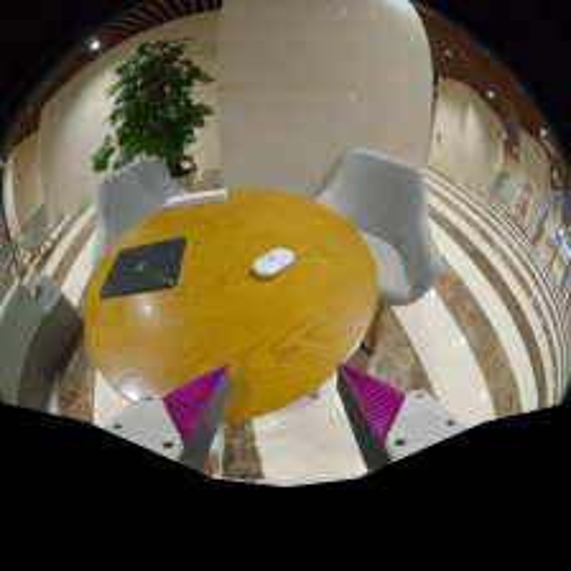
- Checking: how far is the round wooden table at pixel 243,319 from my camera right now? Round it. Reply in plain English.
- Somewhere near 41 centimeters.
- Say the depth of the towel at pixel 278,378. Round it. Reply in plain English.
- I don't see the towel anywhere in the frame.
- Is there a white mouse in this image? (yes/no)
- yes
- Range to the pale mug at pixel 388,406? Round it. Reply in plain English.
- I can't spot any pale mug.
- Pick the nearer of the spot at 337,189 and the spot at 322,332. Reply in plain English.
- Closer: the spot at 322,332
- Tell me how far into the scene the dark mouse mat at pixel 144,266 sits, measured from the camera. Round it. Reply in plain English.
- That's 51 centimeters.
